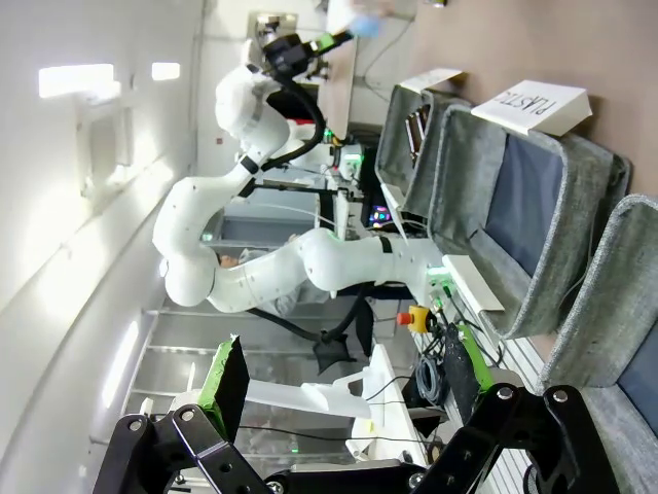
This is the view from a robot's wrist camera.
i need the depth for pixel x=206, y=41
Give it in feet. Roughly is fine.
=> about 14 ft
i need the depth for pixel x=585, y=163
Give it in feet. Roughly is fine.
=> about 1 ft
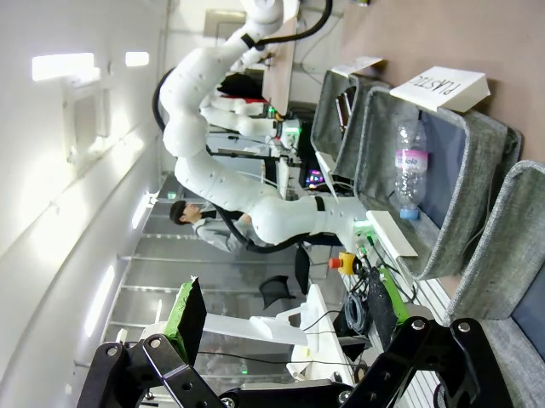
i need the depth for pixel x=107, y=191
Give it in feet. Roughly is fine.
=> about 10 ft
i need the depth for pixel x=306, y=337
Give it in feet. Roughly is fine.
=> about 4 ft
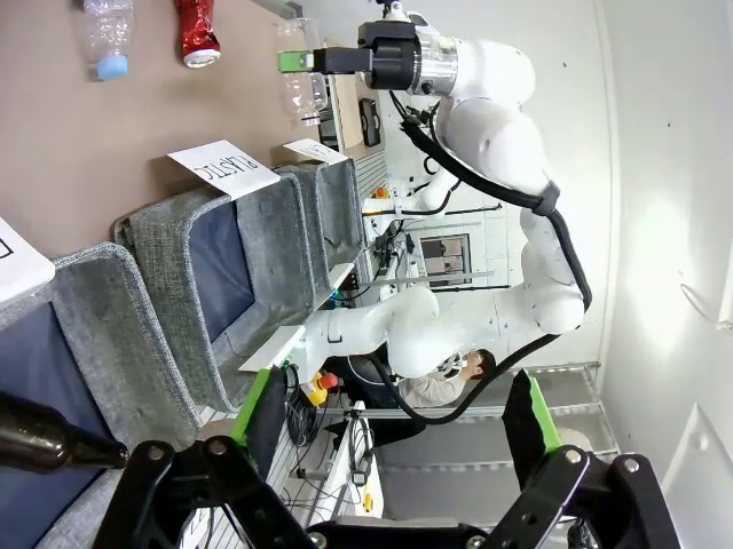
i need the depth for pixel x=695, y=92
Give it in feet. Roughly is fine.
=> about 7 ft
i need the depth for pixel x=489, y=18
Give it in feet. Roughly is fine.
=> about 10 ft
